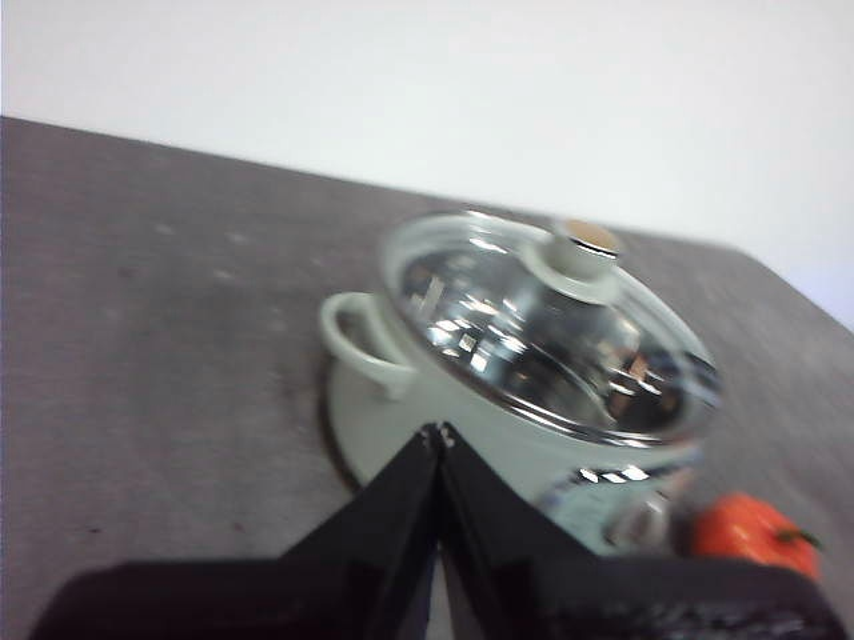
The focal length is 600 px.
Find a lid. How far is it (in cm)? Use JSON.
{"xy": [555, 370], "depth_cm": 50.8}
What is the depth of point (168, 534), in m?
0.335
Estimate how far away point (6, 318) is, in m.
0.420
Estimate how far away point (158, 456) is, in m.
0.372
